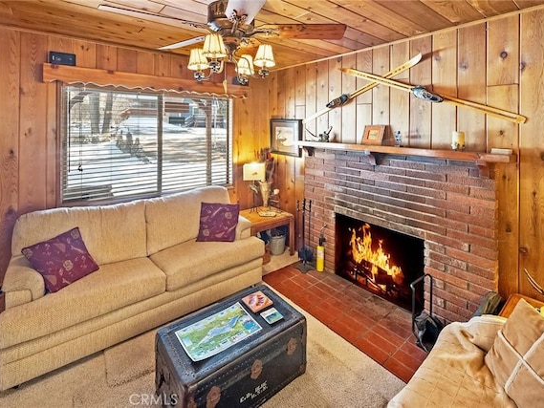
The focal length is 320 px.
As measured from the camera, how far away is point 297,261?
4.11 m

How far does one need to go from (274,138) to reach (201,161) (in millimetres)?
1073

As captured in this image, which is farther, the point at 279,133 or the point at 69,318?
the point at 279,133

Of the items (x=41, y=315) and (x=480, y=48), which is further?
(x=480, y=48)

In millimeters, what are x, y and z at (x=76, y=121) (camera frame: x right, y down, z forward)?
(-1883, -789, 3053)

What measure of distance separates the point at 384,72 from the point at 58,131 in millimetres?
3108

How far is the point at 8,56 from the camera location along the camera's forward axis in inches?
103

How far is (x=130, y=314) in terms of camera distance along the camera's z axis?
248 cm

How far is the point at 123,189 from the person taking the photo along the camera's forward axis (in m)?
3.45

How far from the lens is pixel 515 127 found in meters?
2.31

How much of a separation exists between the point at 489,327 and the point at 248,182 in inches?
127

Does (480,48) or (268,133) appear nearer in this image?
(480,48)

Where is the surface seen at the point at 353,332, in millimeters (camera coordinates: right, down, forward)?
(678, 1080, 2707)

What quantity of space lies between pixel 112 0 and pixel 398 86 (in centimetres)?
234

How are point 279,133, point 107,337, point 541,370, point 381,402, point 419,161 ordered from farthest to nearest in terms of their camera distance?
point 279,133 > point 419,161 > point 107,337 > point 381,402 > point 541,370

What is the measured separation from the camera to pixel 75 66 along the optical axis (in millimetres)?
2918

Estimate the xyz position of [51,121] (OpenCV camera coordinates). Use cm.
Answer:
(-202, -75, 290)

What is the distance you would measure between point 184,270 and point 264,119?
2.55m

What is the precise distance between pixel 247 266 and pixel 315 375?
1290mm

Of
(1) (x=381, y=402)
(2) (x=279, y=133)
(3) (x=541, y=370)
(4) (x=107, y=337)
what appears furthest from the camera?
(2) (x=279, y=133)

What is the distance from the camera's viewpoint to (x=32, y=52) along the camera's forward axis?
8.97 feet

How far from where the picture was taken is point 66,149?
9.93 feet

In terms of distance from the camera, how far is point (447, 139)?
2.68 meters
